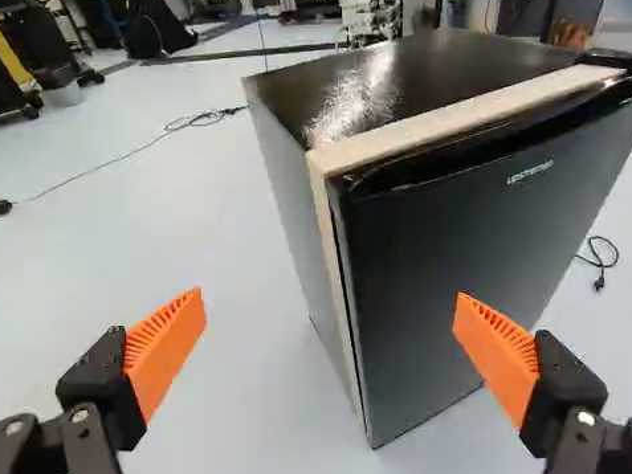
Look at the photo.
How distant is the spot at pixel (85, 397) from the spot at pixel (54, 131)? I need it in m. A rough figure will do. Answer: 3.8 meters
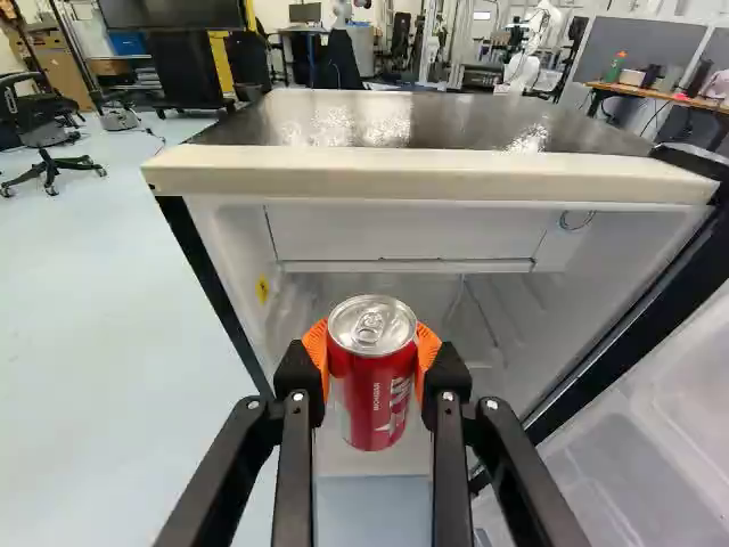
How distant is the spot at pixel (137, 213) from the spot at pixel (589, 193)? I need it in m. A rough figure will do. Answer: 2.3 meters
